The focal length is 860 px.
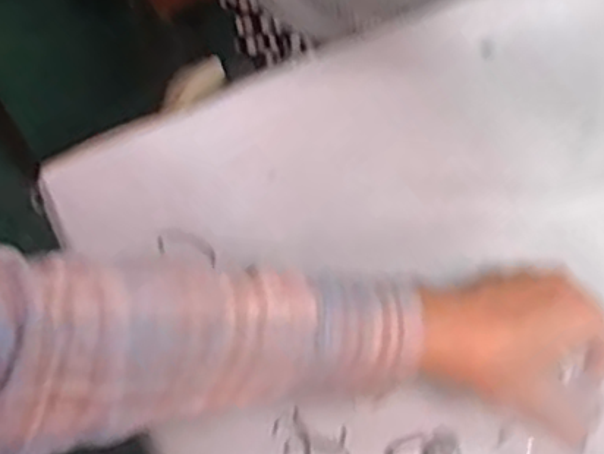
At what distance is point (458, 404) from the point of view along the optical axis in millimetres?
474

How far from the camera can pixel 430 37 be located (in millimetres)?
589

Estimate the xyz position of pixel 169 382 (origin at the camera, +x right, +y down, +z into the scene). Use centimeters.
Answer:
(-5.6, 6.6, 36.8)

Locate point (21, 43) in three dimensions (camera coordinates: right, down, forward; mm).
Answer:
(-519, -341, 1655)

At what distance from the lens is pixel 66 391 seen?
0.349 meters

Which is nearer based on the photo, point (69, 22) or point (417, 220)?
point (417, 220)

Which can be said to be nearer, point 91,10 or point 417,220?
point 417,220

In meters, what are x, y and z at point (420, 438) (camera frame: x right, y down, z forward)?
(0.064, 0.114, 0.460)

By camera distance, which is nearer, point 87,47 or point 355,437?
point 355,437

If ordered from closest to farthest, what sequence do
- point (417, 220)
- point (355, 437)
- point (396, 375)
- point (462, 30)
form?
point (396, 375) → point (355, 437) → point (417, 220) → point (462, 30)

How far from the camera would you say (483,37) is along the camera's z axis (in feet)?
1.933

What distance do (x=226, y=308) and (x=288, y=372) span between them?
0.129 feet

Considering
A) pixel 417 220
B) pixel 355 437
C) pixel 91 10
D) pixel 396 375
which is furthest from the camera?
pixel 91 10

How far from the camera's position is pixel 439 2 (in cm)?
59.6

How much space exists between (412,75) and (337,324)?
254mm

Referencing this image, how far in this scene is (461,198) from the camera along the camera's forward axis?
53.8cm

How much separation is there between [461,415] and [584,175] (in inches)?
7.03

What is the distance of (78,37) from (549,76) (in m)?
1.209

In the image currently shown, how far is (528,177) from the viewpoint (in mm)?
542

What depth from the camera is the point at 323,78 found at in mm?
578

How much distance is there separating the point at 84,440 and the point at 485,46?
373 mm

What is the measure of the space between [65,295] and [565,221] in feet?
1.024

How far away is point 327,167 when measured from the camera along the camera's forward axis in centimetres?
55.2
